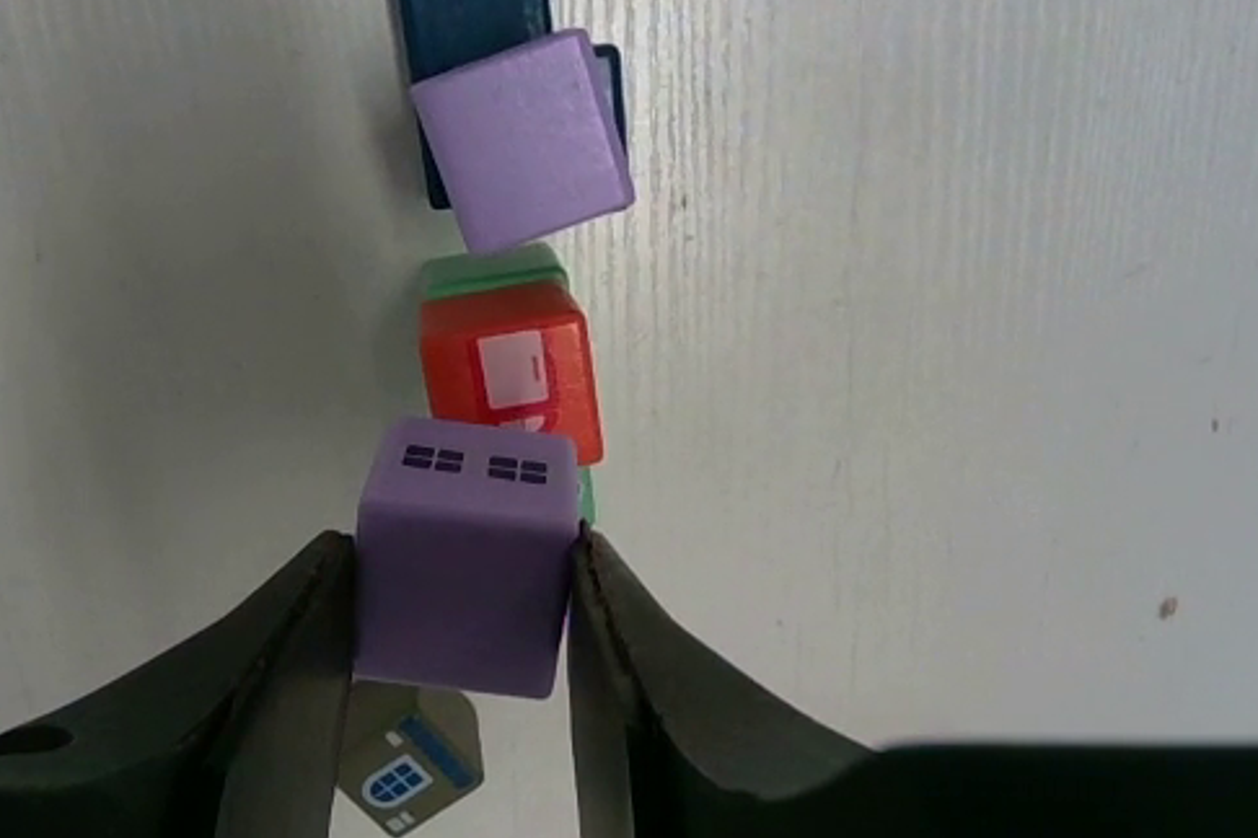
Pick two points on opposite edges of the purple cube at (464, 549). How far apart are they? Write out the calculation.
True span ≈ 3.8 cm
Opposite edges: (449, 686), (479, 426)
Span in the image = √((479 - 449)² + (686 - 426)²) = 262 px
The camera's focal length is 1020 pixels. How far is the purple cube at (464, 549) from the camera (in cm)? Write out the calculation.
Depth = focal length × true span / span in the image = 1020 × 3.8 / 262 = 14.8 cm
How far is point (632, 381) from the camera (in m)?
0.247
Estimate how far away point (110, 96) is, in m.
0.213
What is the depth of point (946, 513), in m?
0.268
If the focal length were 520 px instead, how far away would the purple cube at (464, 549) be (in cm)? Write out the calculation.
Depth = focal length × true span / span in the image = 520 × 3.8 / 262 = 7.5 cm
